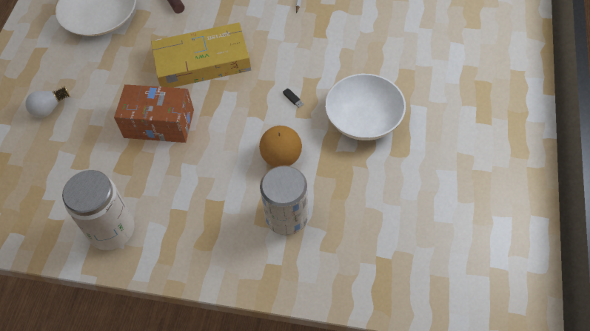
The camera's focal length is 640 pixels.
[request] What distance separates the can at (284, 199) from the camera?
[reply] Around 3.2 feet.
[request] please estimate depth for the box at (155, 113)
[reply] Its depth is about 3.7 feet.
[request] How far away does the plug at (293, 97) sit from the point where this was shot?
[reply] 4.0 feet from the camera.
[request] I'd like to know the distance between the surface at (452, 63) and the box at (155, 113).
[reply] ~1.9 feet
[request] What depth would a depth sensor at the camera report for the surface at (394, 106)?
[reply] It's roughly 3.9 feet from the lens.
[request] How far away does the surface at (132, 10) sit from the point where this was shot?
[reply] That's 4.3 feet.
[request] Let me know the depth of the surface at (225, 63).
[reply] Maybe 4.0 feet.
